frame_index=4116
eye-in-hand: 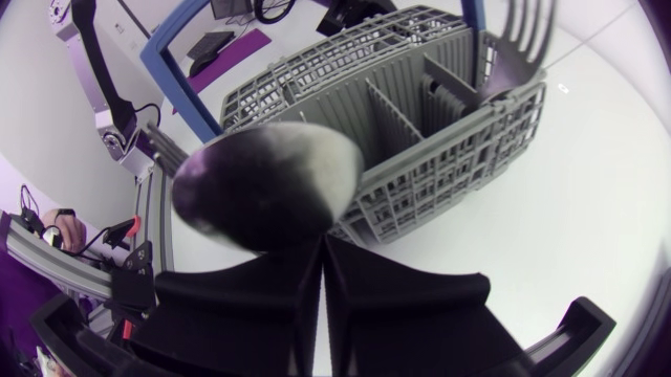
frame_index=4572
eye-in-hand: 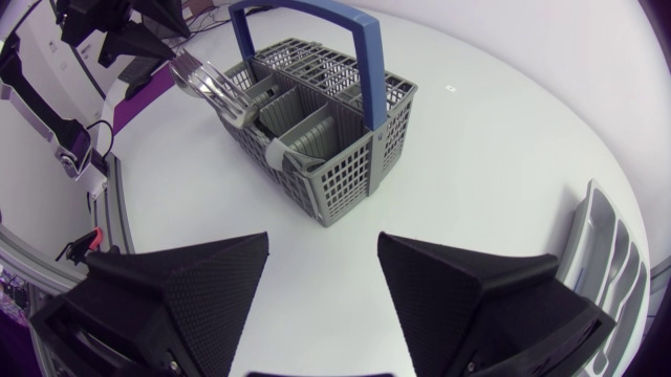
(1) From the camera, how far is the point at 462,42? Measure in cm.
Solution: Measured from the camera, the point at 462,42 is 50.0 cm away.
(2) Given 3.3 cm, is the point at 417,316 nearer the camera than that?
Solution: No
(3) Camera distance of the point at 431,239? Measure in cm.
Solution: Looking through the camera, the point at 431,239 is about 24.9 cm away.
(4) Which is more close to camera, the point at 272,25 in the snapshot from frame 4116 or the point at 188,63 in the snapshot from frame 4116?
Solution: Between the point at 188,63 in the snapshot from frame 4116 and the point at 272,25 in the snapshot from frame 4116, the nearer to the camera turns out to be the point at 272,25 in the snapshot from frame 4116.
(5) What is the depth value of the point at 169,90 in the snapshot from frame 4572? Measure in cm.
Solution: The camera is separated from the point at 169,90 in the snapshot from frame 4572 by 54.1 cm.
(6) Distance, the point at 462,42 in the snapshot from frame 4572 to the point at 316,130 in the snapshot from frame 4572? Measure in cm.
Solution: The point at 462,42 in the snapshot from frame 4572 and the point at 316,130 in the snapshot from frame 4572 are 57.1 cm apart.
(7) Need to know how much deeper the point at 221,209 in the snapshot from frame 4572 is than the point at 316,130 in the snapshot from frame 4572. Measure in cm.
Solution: Along the optical axis, the point at 221,209 in the snapshot from frame 4572 lies beyond the point at 316,130 in the snapshot from frame 4572 by 7.2 cm.
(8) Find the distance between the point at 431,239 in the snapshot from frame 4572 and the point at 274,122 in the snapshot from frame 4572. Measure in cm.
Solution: Going straight from the point at 431,239 in the snapshot from frame 4572 to the point at 274,122 in the snapshot from frame 4572 covers 22.8 cm.
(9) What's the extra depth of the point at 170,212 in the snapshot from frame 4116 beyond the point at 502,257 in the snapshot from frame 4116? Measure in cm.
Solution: Seen from the camera, the point at 170,212 in the snapshot from frame 4116 lies further off than the point at 502,257 in the snapshot from frame 4116 by about 18.2 cm.
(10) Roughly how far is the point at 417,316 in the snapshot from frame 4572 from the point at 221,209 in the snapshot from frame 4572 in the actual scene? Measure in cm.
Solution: The point at 221,209 in the snapshot from frame 4572 lies at a distance from the point at 417,316 in the snapshot from frame 4572 of about 29.5 cm.
